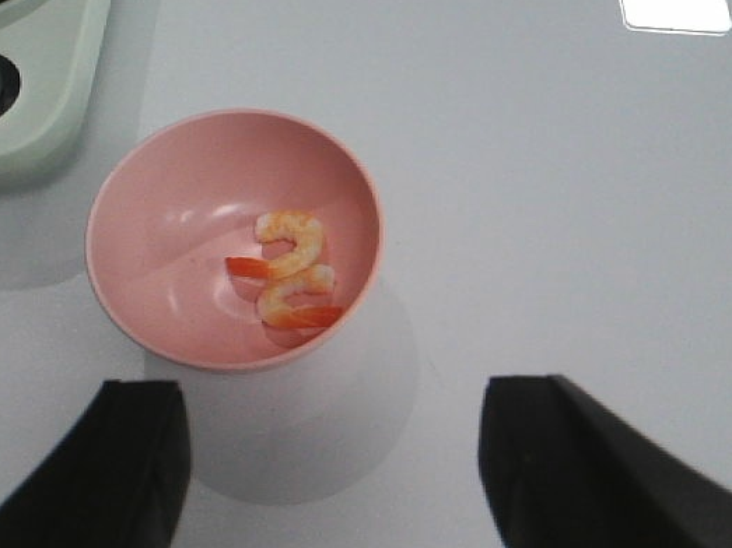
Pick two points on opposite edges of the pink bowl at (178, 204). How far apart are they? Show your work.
True size ≈ 13.4 cm
Edges: (86, 239), (381, 239)
Size in the image = 381 − 86 = 295 px
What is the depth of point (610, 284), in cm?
36.7
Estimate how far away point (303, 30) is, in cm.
45.4
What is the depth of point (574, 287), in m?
0.366
